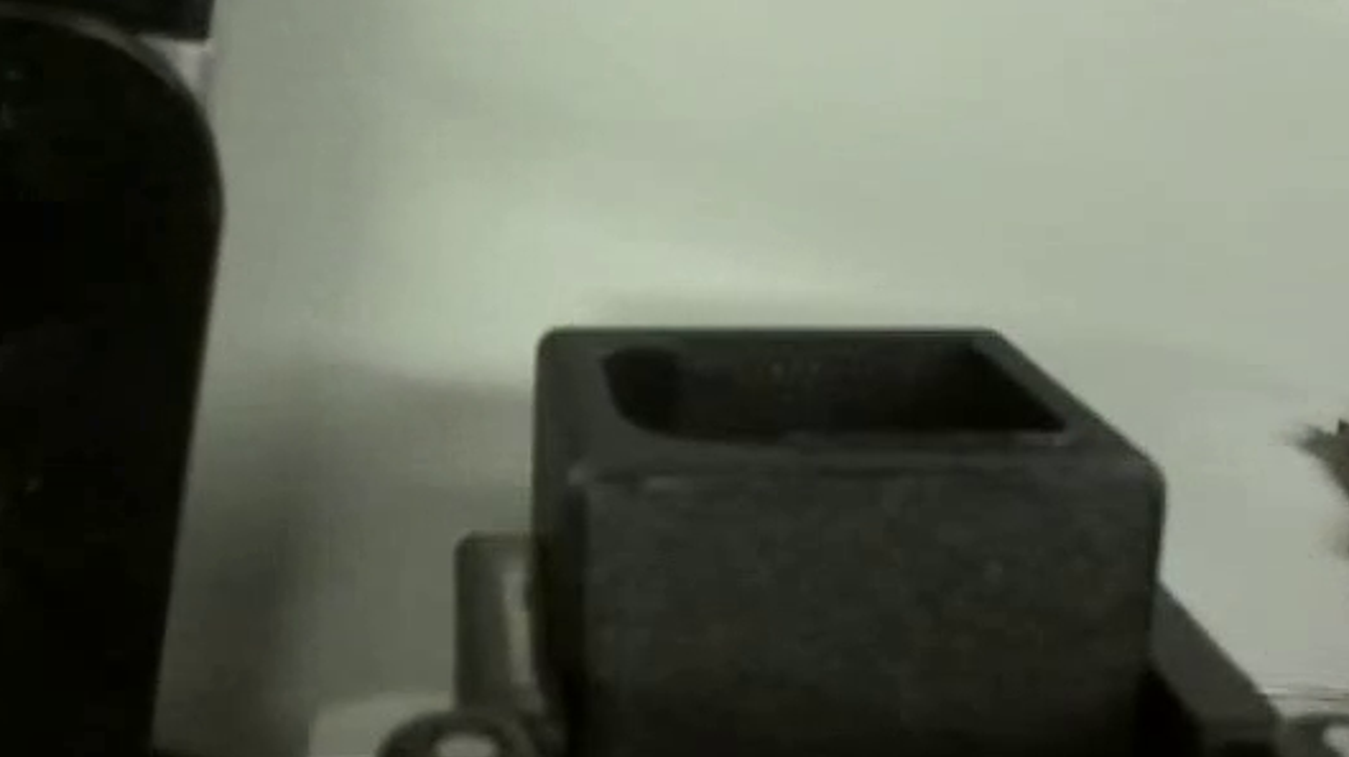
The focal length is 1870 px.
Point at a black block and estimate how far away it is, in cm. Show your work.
Location: (842, 508)
Opposite edges: (557, 693), (1138, 693)
Span in pixels = 1138 − 557 = 581 px
Real span ≈ 4.4 cm
Distance = focal length × real span ÷ span in pixels = 1870 × 4.4 ÷ 581 = 14.2 cm
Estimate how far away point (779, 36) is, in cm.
19.8
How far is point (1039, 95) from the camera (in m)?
0.205
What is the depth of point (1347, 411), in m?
0.223
